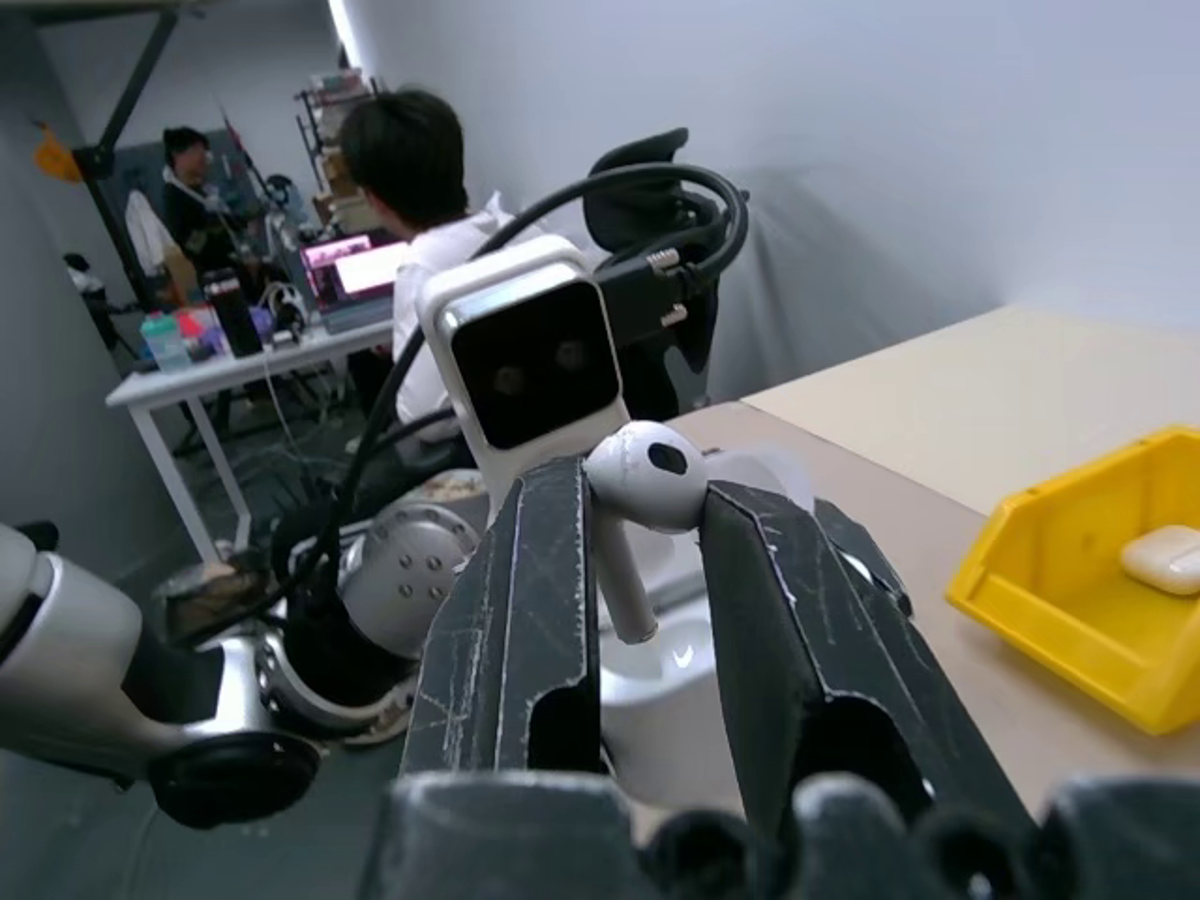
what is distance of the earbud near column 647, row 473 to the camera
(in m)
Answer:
0.095m
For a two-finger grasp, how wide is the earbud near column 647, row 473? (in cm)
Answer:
1.6cm
